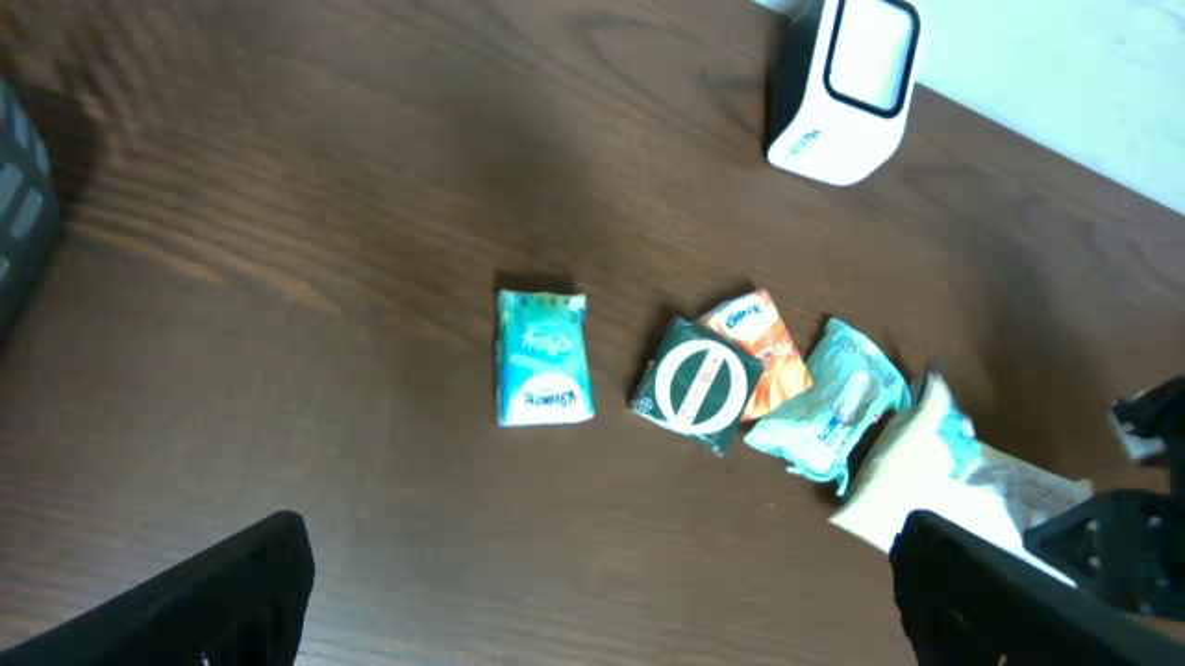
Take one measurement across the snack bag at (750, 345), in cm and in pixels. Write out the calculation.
Real size ≈ 7.2 cm
Endpoints: (729, 303), (780, 403)
Size in the image = √((780 − 729)² + (403 − 303)²) = 112 px
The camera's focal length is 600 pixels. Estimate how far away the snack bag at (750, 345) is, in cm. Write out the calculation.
Distance = focal length × real size ÷ size in the image = 600 × 7.2 ÷ 112 = 38.6 cm
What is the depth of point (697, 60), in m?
0.463
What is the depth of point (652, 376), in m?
0.355
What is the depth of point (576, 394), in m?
0.335
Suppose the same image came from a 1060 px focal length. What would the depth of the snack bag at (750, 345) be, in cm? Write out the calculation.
Distance = focal length × real size ÷ size in the image = 1060 × 7.2 ÷ 112 = 68.1 cm
